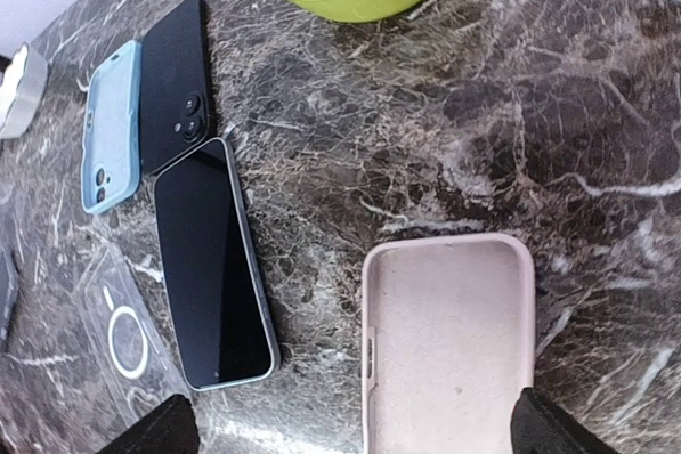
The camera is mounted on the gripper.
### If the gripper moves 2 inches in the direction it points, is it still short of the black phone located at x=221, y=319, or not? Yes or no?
Yes

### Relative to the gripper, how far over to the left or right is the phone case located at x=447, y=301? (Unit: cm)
4.1 centimeters right

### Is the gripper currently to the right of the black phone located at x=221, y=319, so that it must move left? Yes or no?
Yes

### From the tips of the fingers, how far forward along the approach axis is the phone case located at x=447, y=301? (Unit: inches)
3.0 inches

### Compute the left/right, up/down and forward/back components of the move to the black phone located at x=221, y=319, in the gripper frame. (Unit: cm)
7.5 centimeters left, 5.1 centimeters down, 10.1 centimeters forward

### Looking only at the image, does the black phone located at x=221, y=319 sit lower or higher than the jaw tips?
Higher

